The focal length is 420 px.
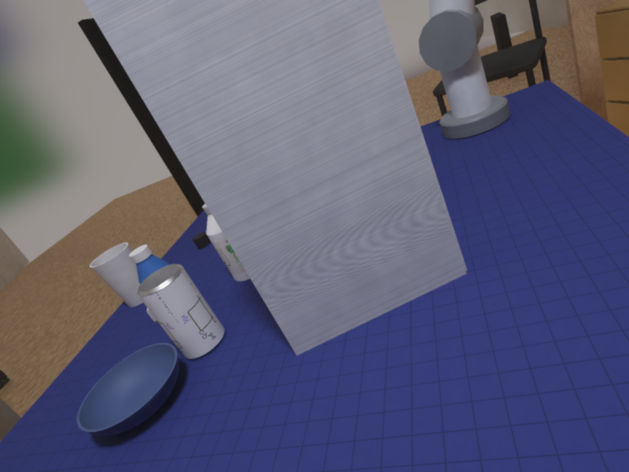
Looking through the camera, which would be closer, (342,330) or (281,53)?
(281,53)

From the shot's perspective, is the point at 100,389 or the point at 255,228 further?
the point at 100,389

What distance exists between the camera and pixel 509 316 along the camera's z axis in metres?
0.414

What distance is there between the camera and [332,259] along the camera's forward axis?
18.09 inches

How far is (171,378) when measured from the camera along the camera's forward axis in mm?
507

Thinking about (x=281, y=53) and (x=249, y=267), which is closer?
(x=281, y=53)

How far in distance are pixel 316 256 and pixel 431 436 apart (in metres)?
0.202

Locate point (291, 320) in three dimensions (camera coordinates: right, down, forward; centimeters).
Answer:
(-2.6, 9.6, 48.0)

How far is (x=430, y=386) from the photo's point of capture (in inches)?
15.10

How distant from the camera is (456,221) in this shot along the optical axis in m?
0.602

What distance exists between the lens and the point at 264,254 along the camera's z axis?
1.455 ft

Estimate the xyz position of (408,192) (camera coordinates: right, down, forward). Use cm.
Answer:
(9.9, -4.6, 44.4)

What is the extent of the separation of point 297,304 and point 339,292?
4.9 centimetres

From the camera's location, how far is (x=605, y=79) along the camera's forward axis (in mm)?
1243

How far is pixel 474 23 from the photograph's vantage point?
29.80 inches

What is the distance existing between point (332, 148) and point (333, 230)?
0.087 m

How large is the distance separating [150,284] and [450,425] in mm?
393
